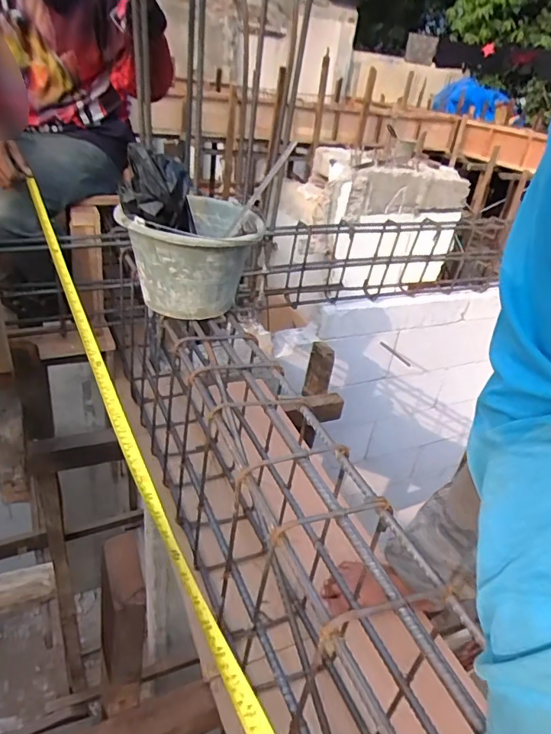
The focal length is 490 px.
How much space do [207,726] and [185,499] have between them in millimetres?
407

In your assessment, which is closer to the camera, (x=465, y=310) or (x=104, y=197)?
(x=104, y=197)

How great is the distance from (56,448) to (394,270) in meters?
1.157

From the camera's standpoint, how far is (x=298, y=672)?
715 millimetres

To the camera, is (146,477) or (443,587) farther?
(146,477)

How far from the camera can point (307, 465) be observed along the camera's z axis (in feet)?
1.967

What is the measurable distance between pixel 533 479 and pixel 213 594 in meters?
0.662

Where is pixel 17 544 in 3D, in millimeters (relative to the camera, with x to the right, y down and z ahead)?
(-1103, 760, 2111)

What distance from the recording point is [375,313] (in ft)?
5.346

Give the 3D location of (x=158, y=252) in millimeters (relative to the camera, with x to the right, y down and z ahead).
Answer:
(-190, -186, 799)

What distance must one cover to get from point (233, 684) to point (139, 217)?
0.641 m

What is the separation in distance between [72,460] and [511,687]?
1.015 m

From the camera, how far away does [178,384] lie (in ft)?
4.209

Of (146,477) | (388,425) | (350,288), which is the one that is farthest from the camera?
(388,425)

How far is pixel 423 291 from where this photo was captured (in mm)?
1723

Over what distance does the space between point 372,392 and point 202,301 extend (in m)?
1.103

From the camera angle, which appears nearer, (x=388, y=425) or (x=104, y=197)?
(x=104, y=197)

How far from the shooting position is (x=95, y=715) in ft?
5.241

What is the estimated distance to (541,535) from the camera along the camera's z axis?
274 mm

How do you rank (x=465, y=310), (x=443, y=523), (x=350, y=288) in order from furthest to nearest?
(x=465, y=310)
(x=350, y=288)
(x=443, y=523)

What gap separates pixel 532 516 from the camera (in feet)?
0.910

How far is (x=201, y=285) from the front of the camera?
83.0cm

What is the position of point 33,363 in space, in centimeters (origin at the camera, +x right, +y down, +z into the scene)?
(-52.3, -0.7, 106.4)
